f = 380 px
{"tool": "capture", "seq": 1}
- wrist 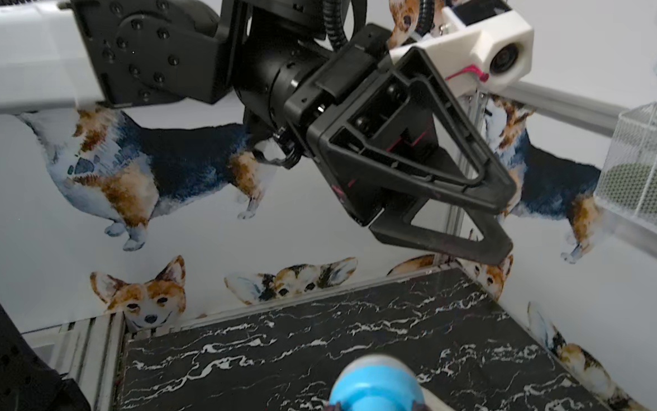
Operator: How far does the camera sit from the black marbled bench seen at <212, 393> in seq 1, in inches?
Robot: 23.8 in
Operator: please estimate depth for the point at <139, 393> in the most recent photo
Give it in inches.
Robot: 24.0 in
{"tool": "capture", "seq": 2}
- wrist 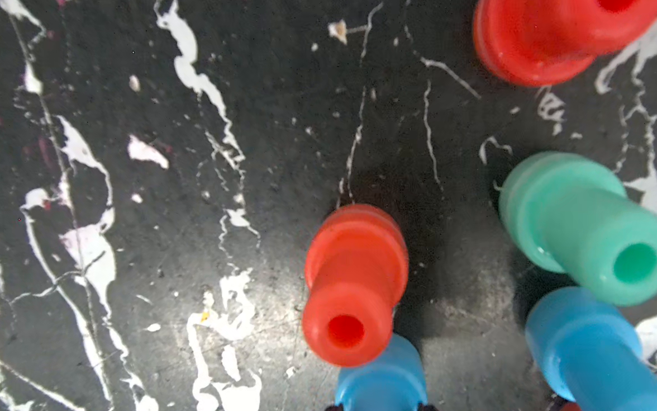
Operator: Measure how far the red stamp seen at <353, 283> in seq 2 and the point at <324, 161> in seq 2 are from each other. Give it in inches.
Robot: 1.6 in
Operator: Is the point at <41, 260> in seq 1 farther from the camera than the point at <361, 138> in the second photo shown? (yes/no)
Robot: yes
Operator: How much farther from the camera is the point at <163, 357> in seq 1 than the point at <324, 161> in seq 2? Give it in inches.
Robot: 22.4 in
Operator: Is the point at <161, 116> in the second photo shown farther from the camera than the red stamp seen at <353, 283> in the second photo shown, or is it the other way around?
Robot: the point at <161, 116> in the second photo shown
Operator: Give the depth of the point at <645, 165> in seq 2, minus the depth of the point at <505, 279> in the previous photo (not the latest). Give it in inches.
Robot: -27.7 in
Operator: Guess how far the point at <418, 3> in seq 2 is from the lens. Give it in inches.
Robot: 3.5 in
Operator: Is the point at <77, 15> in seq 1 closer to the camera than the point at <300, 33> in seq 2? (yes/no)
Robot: no
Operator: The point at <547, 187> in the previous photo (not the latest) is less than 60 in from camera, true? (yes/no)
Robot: yes
